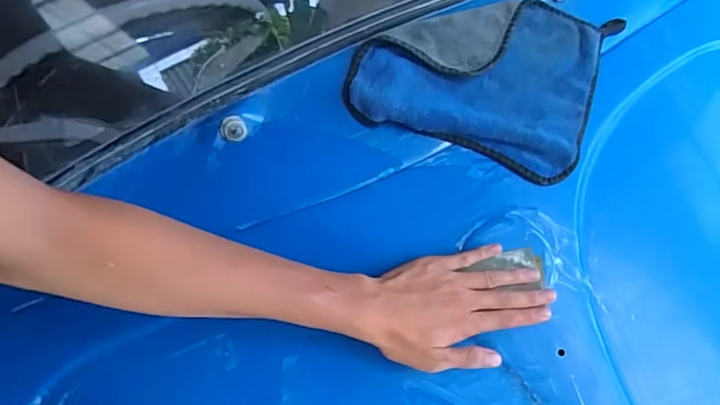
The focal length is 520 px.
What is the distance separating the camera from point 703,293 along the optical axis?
1.703 feet

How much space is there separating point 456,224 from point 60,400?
39.6 cm

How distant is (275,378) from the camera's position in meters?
0.47

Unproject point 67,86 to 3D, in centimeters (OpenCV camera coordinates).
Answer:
(-34.2, -13.6, 66.3)

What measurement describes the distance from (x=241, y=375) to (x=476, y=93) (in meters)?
0.36

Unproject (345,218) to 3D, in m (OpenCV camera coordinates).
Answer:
(-0.013, 0.016, 0.511)

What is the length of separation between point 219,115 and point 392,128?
0.563 feet

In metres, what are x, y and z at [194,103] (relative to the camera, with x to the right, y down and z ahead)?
(-0.161, -0.097, 0.539)

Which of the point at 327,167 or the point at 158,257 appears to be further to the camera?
the point at 327,167

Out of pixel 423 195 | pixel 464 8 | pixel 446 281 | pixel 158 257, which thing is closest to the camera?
pixel 158 257

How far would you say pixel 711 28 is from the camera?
0.62 meters

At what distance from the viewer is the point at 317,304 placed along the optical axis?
41.4cm

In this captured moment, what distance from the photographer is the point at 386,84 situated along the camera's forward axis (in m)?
0.53

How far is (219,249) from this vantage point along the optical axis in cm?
40.1

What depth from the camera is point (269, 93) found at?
0.55 meters

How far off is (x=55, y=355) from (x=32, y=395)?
38 mm

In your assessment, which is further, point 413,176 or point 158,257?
point 413,176

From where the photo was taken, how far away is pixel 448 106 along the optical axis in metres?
0.52

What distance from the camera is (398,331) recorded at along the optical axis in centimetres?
43.5

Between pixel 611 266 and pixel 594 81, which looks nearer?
pixel 611 266

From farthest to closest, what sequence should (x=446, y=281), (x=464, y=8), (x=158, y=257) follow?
1. (x=464, y=8)
2. (x=446, y=281)
3. (x=158, y=257)

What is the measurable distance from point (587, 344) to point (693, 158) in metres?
0.28

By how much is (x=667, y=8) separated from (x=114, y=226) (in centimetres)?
65.2
